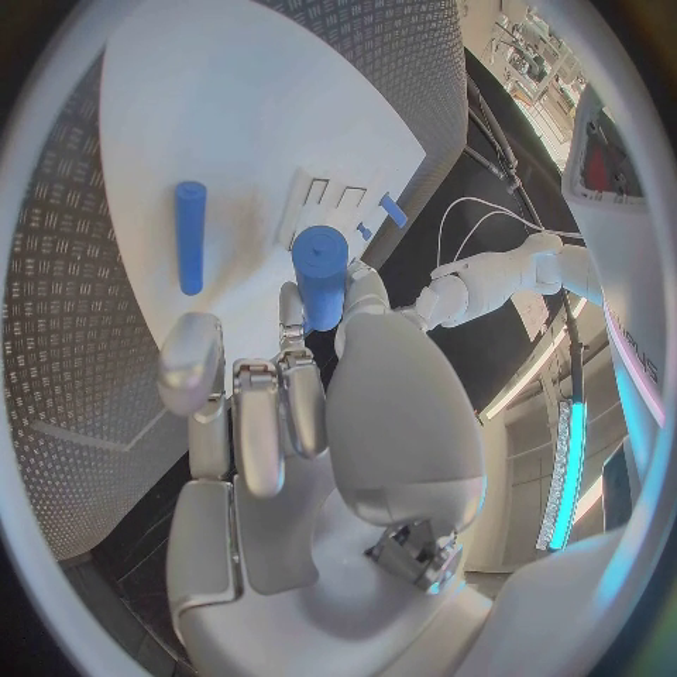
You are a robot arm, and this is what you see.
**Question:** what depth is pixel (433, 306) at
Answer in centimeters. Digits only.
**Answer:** 33.3

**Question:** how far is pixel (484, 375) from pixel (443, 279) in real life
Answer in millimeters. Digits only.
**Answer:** 921

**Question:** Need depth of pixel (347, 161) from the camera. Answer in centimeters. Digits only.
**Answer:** 14.2

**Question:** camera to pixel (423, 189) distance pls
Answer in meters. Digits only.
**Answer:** 0.417

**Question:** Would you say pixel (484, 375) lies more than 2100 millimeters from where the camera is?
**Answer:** No.

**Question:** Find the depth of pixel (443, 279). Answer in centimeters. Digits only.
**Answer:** 34.4

